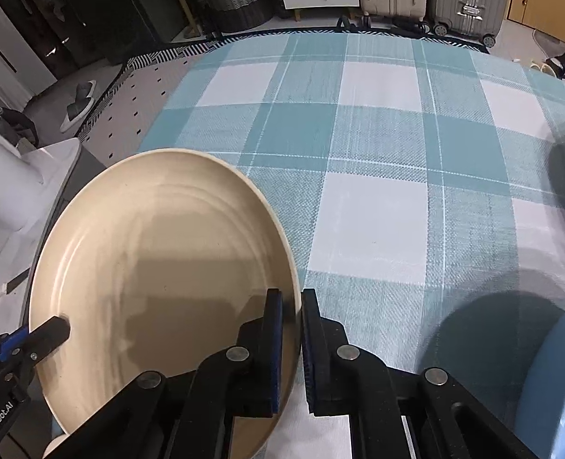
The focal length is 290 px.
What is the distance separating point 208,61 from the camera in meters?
0.313

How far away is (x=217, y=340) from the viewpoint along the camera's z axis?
138 millimetres

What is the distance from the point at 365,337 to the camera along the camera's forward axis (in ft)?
0.513

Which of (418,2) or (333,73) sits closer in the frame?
(333,73)

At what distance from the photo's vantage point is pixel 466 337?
0.461ft

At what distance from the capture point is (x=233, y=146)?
0.779 feet

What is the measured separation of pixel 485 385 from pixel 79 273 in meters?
0.279

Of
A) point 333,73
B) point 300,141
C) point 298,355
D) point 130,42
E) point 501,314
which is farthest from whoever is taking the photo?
point 130,42

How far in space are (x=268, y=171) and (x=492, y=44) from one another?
1.383m

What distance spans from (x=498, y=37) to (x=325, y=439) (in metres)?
1.681

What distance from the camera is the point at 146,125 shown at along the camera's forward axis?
1001 mm

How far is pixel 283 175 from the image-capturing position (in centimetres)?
21.4

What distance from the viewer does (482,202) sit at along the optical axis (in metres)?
0.171

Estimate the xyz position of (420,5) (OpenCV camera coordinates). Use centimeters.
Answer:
(57.7, -94.5, 82.3)

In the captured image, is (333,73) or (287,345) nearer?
(287,345)

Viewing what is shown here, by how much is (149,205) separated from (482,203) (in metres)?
0.231

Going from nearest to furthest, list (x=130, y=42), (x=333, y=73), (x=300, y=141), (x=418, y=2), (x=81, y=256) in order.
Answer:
(x=81, y=256)
(x=300, y=141)
(x=333, y=73)
(x=418, y=2)
(x=130, y=42)

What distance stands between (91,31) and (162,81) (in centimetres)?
85.7

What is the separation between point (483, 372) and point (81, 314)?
266mm

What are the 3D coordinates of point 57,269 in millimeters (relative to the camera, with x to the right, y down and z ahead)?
(-163, 29, 158)

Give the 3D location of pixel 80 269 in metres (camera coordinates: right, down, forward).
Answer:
(-0.143, 0.028, 0.164)

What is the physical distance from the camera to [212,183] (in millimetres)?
161

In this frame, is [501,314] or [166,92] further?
[166,92]
